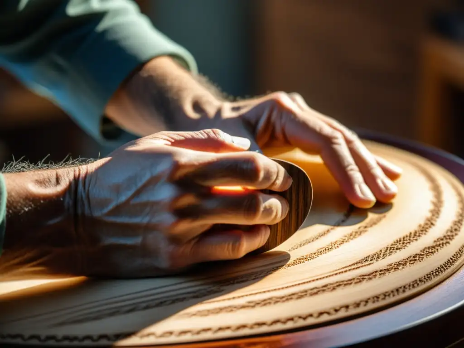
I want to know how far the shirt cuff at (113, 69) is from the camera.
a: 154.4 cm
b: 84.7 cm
b: 84.7 cm
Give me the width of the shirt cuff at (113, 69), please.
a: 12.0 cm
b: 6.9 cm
a: 12.0 cm
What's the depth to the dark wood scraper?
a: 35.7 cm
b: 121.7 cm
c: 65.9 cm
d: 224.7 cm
c: 65.9 cm
